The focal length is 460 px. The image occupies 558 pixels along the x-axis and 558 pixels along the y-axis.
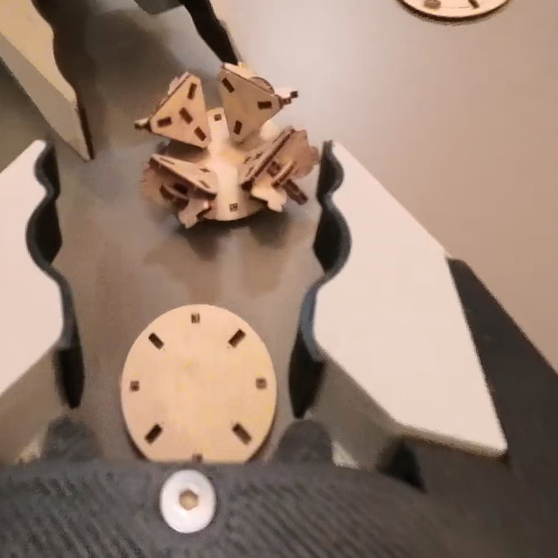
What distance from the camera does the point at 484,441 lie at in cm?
7.1

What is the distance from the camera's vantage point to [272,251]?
0.18 meters

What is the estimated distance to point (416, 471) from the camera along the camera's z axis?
0.07 meters

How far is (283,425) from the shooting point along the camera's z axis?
16.8cm

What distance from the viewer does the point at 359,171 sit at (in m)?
0.12

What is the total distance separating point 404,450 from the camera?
72mm

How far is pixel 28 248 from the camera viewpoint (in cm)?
8.2

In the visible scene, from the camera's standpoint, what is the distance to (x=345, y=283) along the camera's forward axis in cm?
8.8

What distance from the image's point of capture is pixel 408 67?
0.20m
